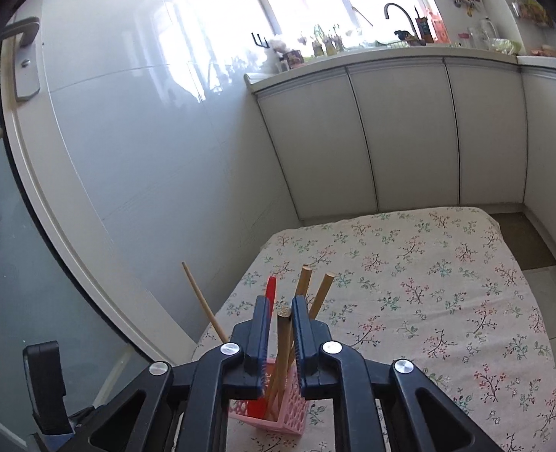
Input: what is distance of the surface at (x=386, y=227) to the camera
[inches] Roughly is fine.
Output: 20 in
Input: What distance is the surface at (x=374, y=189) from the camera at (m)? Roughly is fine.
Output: 0.97 m
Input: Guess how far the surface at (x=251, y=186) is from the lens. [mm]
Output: 847 mm
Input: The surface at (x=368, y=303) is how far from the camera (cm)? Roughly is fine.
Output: 37 cm
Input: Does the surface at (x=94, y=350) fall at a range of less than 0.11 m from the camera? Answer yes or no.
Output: no
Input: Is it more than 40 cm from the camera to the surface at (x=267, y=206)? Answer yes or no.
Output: yes
